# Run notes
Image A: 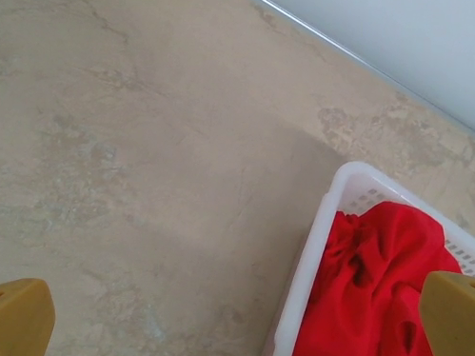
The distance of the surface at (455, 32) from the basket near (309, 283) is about 22.5 inches.
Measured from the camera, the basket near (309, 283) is 12.1 inches away.
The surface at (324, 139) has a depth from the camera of 20.7 inches.
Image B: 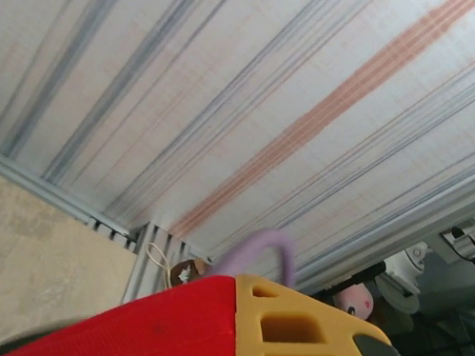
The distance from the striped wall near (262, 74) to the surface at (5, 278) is 15.9 inches.
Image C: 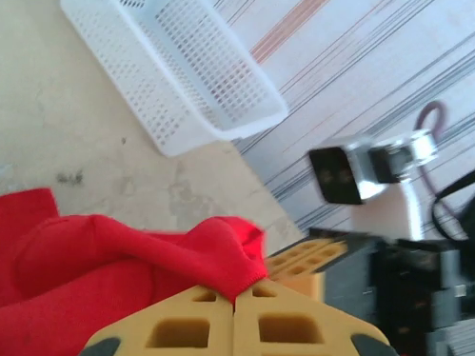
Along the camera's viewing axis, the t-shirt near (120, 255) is 4.9 inches out.
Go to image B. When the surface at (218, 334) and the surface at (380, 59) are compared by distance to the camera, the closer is the surface at (218, 334).
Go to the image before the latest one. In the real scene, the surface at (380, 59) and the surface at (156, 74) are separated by 11.0 inches, point to point.
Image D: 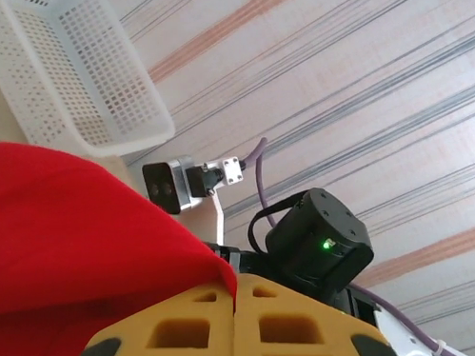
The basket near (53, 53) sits 24.3 inches from the camera.
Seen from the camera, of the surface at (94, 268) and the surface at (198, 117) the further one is the surface at (198, 117).
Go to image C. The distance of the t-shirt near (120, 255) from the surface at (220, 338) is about 2.8 inches.
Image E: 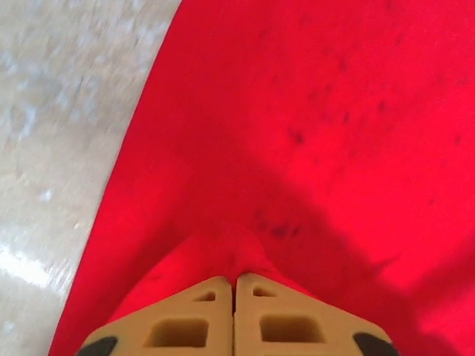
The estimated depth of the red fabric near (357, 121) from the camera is 5.8 inches.
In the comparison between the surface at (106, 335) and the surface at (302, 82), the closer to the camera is the surface at (106, 335).
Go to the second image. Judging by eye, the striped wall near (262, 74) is 18.3 inches from the camera.
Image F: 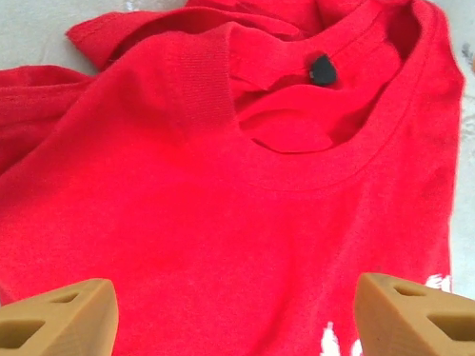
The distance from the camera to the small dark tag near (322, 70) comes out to 7.8 inches.
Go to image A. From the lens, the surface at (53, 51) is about 15.7 inches away.
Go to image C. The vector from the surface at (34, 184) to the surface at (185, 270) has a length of 12.0 inches.
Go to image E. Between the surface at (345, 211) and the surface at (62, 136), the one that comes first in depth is the surface at (62, 136).
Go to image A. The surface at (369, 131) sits 22.6 inches from the camera.
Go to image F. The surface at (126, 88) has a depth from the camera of 5.7 inches.
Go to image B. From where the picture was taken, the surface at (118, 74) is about 18.8 inches away.
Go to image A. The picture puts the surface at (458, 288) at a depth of 3.2 inches.
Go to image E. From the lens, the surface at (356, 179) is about 6.0 inches away.
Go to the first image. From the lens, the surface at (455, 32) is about 25.1 inches away.
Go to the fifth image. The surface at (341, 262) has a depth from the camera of 6.2 inches.
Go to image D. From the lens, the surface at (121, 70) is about 26.0 inches away.
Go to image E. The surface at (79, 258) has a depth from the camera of 5.4 inches.
